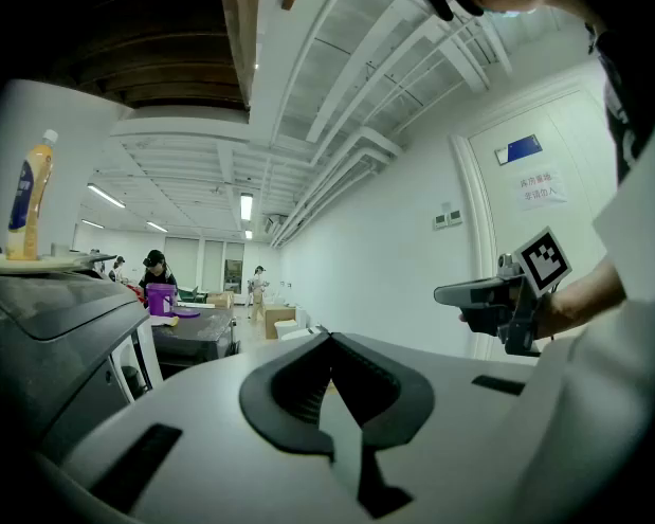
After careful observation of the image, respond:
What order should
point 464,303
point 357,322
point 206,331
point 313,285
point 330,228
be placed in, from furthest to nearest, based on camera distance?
point 313,285
point 330,228
point 357,322
point 206,331
point 464,303

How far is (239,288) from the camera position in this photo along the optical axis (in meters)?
4.722

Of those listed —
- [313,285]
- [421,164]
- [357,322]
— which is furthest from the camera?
[313,285]

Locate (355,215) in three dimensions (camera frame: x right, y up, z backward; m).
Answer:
(0.350, 0.595, -1.972)

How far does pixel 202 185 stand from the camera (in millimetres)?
2341

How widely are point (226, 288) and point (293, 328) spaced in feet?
9.817

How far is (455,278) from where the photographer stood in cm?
87.0

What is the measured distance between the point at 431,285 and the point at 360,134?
1.311 metres

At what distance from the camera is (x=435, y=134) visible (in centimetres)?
93.6

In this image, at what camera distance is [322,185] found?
2.032 m

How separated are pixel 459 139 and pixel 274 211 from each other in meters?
3.728

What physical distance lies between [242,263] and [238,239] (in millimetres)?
770

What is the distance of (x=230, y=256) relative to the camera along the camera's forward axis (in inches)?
180.47

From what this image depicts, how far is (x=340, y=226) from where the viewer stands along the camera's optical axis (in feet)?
7.553

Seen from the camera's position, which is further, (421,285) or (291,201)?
(291,201)

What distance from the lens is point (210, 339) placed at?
509 millimetres

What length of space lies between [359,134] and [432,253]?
3.632 feet

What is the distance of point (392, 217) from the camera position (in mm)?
1417

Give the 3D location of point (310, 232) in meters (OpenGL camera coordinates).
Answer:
(-0.368, 0.643, -3.409)

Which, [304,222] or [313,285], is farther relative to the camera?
[304,222]

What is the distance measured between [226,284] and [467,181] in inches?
222.98

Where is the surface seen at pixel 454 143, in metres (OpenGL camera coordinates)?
(0.907, 0.843, -0.794)

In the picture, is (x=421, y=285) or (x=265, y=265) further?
(x=265, y=265)
